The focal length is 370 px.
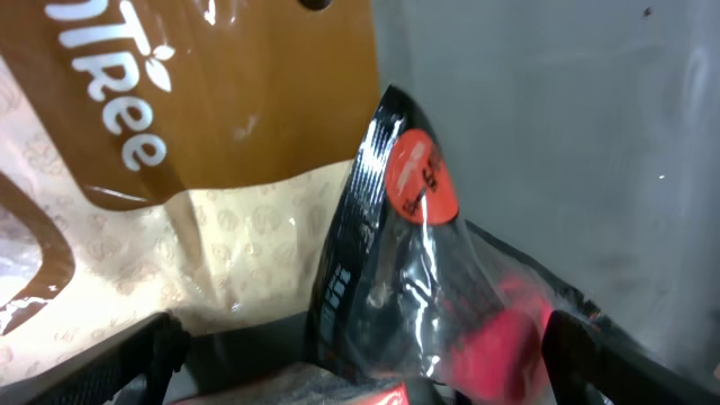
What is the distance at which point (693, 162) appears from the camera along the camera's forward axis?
131 millimetres

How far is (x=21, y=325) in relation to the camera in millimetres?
83

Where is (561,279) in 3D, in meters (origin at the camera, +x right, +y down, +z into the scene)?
(0.072, 0.027, 0.130)

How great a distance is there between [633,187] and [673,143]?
0.067 feet

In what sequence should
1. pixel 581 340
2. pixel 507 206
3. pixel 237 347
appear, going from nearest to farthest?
pixel 581 340
pixel 237 347
pixel 507 206

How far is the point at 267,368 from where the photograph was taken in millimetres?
104

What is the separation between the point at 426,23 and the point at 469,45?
0.048ft

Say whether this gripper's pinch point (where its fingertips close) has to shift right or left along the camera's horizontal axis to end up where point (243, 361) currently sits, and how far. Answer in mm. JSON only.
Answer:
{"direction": "left", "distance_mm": 32}

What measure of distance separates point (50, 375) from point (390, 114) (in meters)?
0.079

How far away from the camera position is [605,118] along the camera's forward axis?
0.123 metres

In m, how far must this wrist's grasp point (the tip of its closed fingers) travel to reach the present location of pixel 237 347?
0.034

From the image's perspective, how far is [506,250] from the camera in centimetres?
11.9

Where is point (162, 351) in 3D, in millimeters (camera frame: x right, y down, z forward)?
(-49, 37, 89)

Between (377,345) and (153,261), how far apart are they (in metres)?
0.056

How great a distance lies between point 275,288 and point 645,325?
0.143 m

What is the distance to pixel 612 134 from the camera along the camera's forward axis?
124 mm

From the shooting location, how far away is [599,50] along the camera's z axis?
117 mm

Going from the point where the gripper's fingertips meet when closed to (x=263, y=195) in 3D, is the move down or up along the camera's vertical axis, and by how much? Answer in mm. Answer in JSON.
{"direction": "up", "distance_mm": 36}

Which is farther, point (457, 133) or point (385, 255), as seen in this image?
point (457, 133)

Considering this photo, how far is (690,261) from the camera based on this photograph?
0.448ft

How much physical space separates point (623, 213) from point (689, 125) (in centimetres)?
3.8

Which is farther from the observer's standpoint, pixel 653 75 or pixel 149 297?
pixel 653 75

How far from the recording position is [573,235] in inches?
5.07

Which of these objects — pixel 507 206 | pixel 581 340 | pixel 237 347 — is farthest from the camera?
pixel 507 206

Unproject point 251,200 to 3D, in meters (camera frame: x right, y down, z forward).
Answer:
(-0.026, -0.001, 0.088)

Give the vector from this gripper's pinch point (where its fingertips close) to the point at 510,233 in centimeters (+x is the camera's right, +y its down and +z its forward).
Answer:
(5.2, -2.4, 2.8)

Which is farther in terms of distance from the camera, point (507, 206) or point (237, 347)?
point (507, 206)
